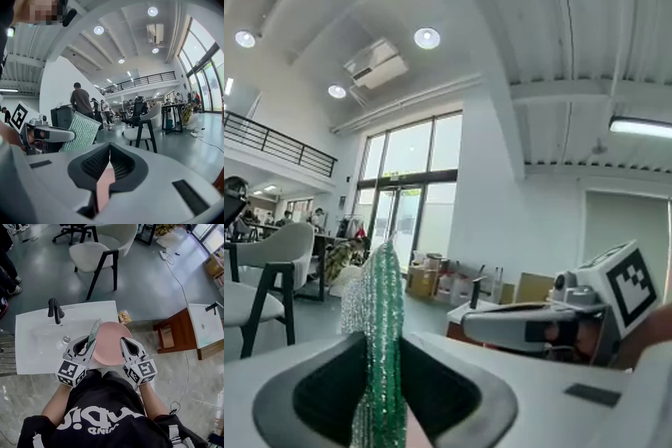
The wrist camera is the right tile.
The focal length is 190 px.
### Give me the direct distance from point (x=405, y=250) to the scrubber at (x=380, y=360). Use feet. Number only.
15.1

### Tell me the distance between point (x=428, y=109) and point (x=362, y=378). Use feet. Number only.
17.9

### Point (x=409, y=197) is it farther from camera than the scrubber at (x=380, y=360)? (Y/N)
Y

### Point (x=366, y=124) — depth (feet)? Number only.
17.2

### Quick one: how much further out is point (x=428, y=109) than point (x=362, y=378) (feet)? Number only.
15.0

